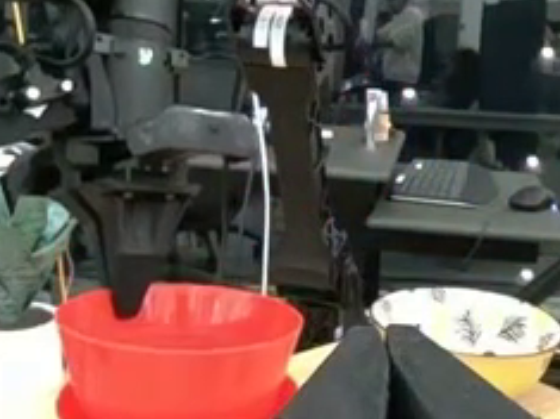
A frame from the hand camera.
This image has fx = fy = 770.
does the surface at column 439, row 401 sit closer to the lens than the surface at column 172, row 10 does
Yes
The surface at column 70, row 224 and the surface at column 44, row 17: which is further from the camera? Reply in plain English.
It would be the surface at column 70, row 224.
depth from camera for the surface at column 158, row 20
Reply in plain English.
It's roughly 0.44 meters from the lens.
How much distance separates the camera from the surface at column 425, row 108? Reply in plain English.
Estimated at 3.56 meters.
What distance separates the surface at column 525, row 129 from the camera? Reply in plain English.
It's roughly 3.50 meters from the lens.
